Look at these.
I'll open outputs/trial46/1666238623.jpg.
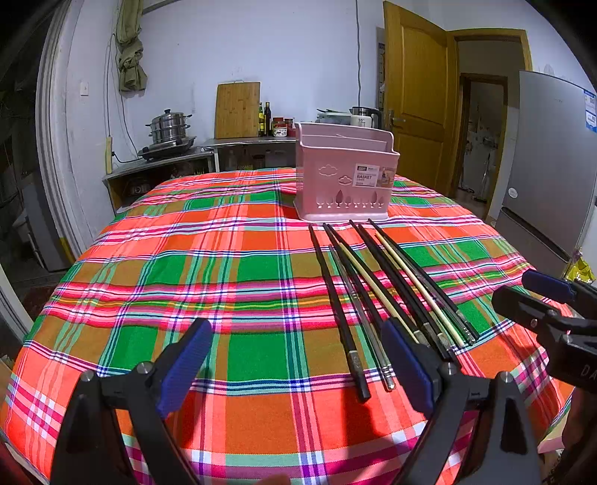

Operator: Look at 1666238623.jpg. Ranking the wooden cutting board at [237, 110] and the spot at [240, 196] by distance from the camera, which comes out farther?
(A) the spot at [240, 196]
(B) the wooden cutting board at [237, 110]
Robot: B
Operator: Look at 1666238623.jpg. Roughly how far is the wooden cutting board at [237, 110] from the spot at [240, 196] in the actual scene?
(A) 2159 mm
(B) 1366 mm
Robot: B
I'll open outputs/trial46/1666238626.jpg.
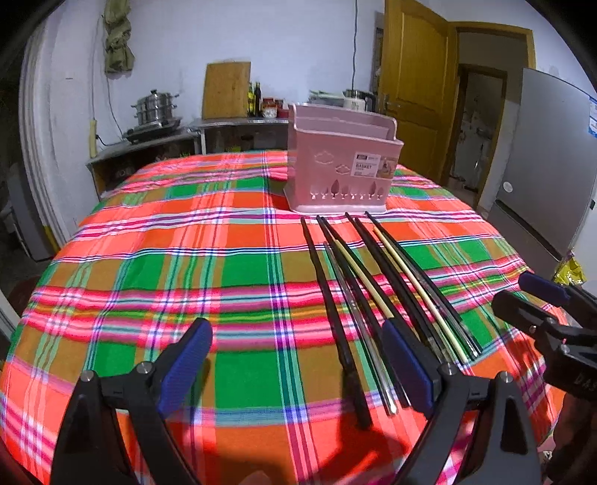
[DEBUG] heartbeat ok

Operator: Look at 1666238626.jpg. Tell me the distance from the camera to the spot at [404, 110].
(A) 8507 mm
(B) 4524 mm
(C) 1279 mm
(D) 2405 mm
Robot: C
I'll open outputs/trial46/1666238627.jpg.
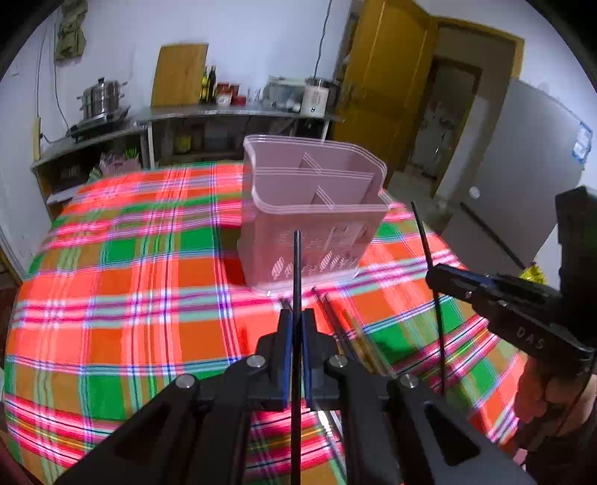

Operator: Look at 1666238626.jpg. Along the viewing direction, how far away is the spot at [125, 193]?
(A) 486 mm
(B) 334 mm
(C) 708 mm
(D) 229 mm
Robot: B
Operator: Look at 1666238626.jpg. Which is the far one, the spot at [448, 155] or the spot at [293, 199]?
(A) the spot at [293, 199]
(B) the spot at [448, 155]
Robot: B
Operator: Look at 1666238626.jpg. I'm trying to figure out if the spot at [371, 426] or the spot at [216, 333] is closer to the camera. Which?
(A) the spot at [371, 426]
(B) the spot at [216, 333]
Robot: A
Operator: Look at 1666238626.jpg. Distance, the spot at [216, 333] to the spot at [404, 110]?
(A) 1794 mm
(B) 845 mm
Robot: A
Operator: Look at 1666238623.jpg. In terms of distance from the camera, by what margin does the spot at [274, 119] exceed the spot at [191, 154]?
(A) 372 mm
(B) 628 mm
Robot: A
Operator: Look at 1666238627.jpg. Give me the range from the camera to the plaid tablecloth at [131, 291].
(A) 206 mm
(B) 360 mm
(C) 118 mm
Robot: A
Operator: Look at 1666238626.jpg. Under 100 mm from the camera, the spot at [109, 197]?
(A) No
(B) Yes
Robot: A
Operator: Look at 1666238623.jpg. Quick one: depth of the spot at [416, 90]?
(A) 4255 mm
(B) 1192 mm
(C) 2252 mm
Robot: B
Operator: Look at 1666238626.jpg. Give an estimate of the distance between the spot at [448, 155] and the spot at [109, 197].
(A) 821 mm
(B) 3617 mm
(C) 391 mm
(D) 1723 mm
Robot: B
